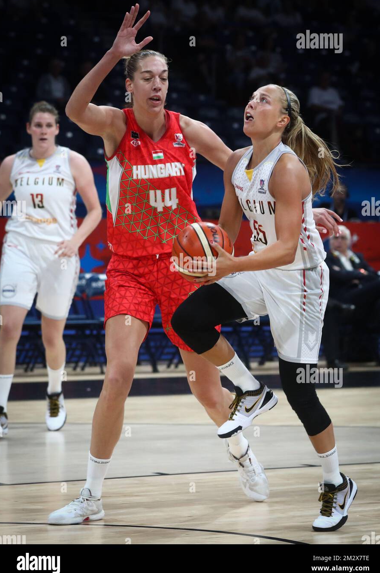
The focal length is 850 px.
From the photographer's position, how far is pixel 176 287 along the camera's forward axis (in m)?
4.06

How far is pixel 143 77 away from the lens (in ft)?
13.1

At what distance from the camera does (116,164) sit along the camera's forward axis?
4055mm

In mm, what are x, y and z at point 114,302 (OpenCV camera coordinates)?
(-347, 74, 3896)

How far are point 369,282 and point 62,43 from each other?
20.4ft

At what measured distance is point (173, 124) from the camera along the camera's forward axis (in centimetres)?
419

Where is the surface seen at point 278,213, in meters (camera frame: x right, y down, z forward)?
(0.37, -0.30, 3.51)

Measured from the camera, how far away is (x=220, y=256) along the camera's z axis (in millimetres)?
3312

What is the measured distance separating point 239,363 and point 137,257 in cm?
70

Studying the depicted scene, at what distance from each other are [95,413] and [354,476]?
1.65 meters

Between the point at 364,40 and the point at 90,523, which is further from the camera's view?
the point at 364,40

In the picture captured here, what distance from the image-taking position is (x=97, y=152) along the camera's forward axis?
12087 millimetres

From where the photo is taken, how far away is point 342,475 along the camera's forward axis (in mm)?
3718

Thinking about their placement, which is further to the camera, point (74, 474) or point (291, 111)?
point (74, 474)

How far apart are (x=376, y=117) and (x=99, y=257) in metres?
6.71

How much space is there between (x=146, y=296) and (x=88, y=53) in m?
10.6

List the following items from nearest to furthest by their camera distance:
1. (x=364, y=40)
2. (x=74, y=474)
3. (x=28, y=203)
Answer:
(x=74, y=474), (x=28, y=203), (x=364, y=40)

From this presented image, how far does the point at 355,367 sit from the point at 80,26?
7818mm

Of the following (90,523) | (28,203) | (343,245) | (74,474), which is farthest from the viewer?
(343,245)

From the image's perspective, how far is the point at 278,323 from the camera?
3.69 m

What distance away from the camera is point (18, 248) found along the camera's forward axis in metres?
6.48

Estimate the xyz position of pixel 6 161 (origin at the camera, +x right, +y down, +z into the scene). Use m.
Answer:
(-1.42, -0.96, 6.58)
